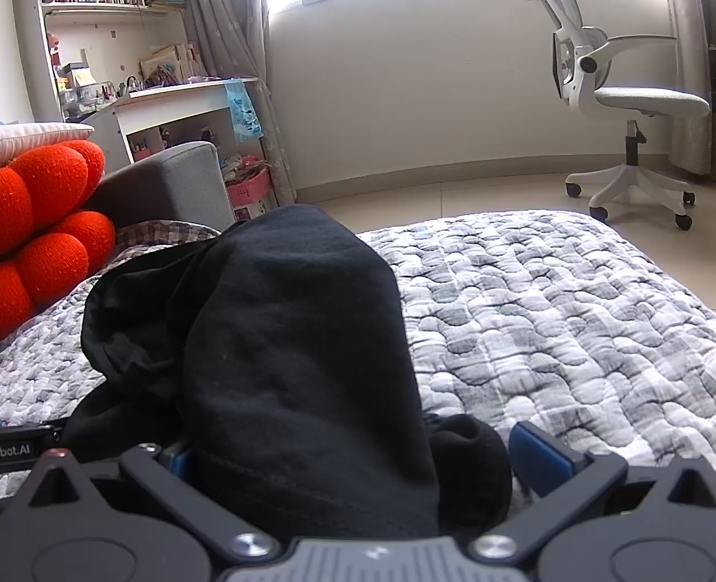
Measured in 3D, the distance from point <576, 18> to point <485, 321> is 51.8 inches.
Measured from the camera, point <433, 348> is 8.2 inches away.
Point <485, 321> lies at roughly 8.6 inches from the camera.
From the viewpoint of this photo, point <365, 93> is 75.4 inches away.
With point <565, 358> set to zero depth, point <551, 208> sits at 50.9 inches.
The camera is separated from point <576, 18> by 38.3 inches.
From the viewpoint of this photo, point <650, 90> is 42.7 inches away.
